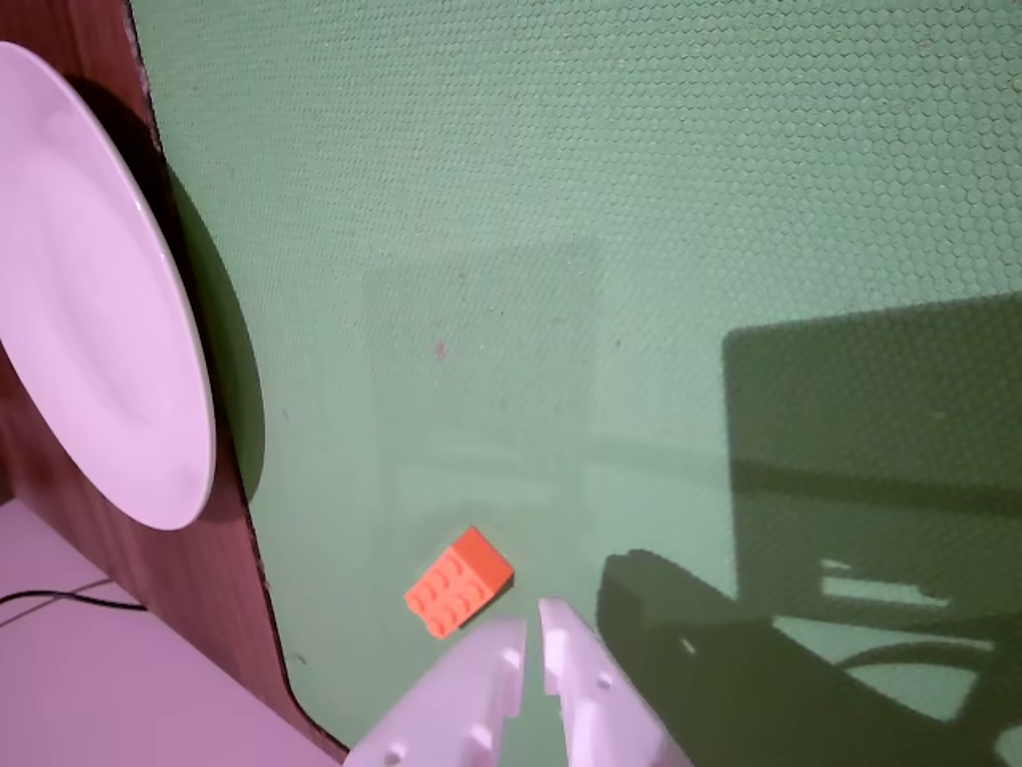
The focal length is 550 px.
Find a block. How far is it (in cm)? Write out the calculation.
Location: (459, 584)
Endpoints: (436, 560), (481, 610)
Apparent span = √((481 - 436)² + (610 - 560)²) = 67 px
True span ≈ 1.8 cm
Distance from the camera = focal length × true span / apparent span = 550 × 1.8 / 67 = 14.8 cm
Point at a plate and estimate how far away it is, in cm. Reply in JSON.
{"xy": [96, 320], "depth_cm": 25.2}
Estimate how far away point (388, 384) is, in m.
0.156
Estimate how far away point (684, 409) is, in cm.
10.6
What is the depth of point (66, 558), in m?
0.501
